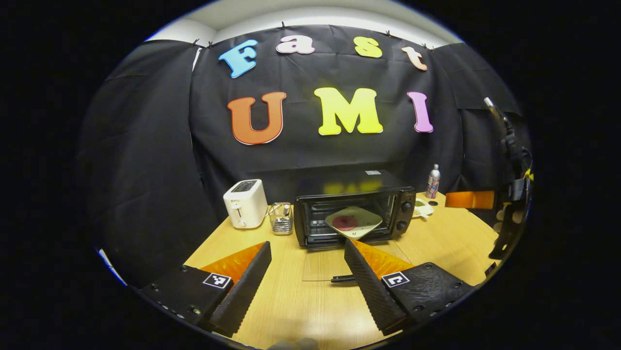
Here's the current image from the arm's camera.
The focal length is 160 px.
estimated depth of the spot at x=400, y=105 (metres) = 0.651
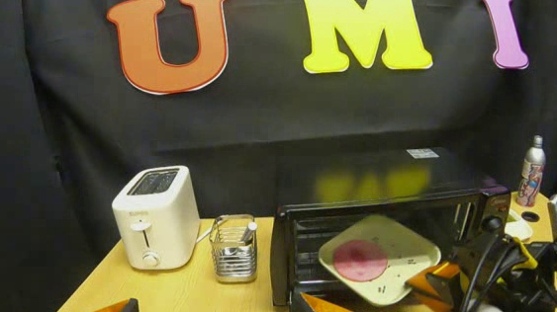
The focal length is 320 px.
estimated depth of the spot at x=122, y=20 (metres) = 0.623
